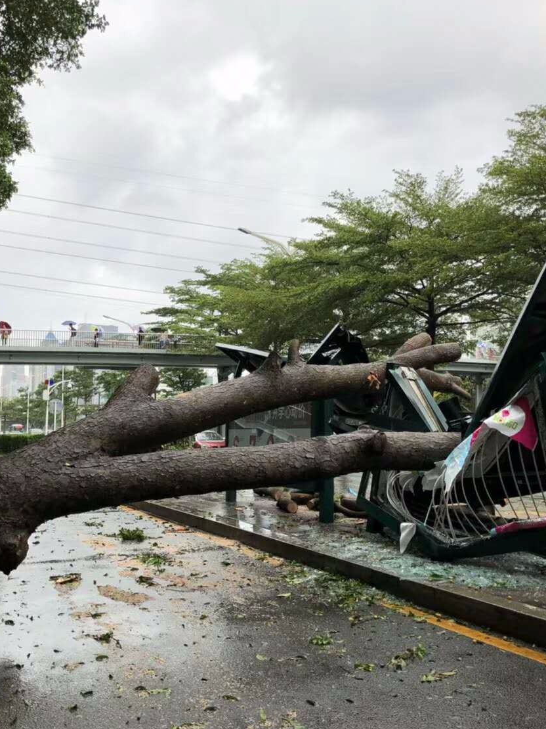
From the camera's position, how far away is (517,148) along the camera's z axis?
21466 millimetres

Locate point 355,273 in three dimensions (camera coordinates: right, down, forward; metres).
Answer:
(3.01, -3.30, 24.34)

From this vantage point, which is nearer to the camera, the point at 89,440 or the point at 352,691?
the point at 352,691

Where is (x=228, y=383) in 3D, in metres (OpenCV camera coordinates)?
(-0.36, 0.15, 5.29)

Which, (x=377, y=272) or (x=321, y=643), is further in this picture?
(x=377, y=272)

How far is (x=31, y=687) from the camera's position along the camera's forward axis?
140 inches

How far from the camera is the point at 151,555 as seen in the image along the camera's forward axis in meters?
7.36

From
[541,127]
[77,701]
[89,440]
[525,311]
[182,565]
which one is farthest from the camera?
[541,127]

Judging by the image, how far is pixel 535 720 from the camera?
10.1ft

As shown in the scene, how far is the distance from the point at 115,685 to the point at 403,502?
4.16 meters

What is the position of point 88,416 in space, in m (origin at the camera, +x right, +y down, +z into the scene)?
(-1.24, 0.35, 4.49)

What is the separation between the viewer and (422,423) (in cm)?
684

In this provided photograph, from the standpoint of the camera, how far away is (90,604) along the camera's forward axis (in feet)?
17.3

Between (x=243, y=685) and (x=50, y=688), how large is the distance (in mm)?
1039

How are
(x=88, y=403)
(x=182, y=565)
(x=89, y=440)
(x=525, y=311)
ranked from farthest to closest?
1. (x=88, y=403)
2. (x=182, y=565)
3. (x=525, y=311)
4. (x=89, y=440)

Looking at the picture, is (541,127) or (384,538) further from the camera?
(541,127)

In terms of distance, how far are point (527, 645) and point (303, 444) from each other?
6.66ft

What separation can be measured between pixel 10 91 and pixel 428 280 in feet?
48.1

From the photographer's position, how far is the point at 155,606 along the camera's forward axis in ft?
17.1

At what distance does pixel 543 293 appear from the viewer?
512 cm

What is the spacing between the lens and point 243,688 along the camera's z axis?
3505 millimetres

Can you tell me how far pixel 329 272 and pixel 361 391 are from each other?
19.6 metres

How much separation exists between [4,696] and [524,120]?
72.7 feet
